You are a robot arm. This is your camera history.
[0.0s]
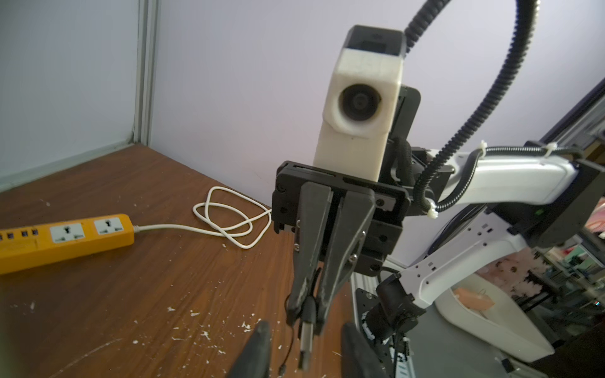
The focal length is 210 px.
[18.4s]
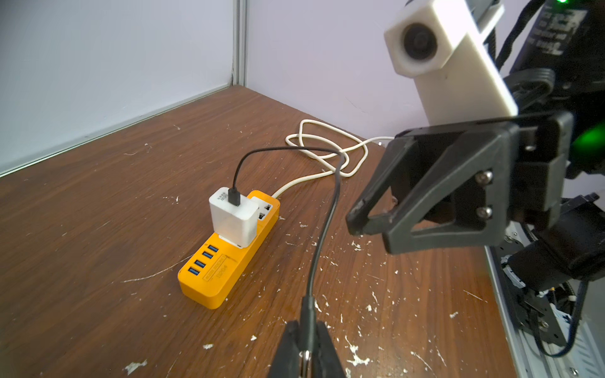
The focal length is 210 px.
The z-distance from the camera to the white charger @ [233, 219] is 23.1 cm.
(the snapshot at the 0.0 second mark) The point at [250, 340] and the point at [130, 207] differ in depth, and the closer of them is the point at [250, 340].
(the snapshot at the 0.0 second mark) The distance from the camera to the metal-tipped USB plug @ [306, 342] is 9.0 cm.
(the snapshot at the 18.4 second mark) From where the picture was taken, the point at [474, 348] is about 27.4 cm away.
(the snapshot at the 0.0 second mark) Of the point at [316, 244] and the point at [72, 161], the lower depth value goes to the point at [316, 244].
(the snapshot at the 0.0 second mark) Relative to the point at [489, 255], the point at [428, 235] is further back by 33.6 cm.
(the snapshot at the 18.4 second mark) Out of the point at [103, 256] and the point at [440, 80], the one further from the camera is the point at [103, 256].
